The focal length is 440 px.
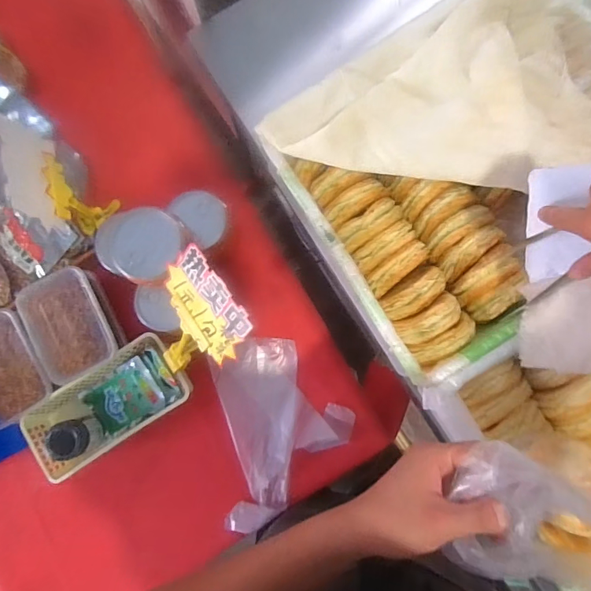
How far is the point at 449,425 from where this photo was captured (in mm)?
551

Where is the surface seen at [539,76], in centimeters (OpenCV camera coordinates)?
(33.3, -29.9, 60.3)

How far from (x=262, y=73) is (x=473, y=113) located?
74.2 centimetres

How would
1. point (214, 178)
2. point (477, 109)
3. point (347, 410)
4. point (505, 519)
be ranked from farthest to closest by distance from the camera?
point (214, 178) > point (347, 410) > point (477, 109) > point (505, 519)

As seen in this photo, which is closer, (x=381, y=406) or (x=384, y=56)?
(x=384, y=56)

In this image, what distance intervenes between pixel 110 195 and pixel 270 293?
332 millimetres

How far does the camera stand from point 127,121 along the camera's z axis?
31.39 inches

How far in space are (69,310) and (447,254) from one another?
593 mm

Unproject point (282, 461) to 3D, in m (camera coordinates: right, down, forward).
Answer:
(-0.022, 0.286, 0.759)

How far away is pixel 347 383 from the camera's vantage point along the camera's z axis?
800 mm

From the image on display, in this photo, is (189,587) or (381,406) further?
(381,406)

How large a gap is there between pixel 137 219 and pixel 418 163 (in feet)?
1.26

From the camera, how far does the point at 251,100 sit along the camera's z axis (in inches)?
46.64

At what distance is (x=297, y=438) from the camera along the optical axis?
76.2cm

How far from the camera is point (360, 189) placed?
59.6cm

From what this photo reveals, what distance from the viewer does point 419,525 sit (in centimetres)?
34.4

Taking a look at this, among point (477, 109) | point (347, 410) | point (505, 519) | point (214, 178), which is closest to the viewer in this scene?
point (505, 519)

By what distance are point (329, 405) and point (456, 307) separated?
0.961 feet

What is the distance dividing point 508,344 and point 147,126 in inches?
27.55

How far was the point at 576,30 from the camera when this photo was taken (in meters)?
0.72

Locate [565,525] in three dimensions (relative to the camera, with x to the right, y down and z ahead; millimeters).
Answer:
(295, 251, 483)

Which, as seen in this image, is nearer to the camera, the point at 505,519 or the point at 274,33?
the point at 505,519

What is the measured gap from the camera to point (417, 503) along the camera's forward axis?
0.35 metres
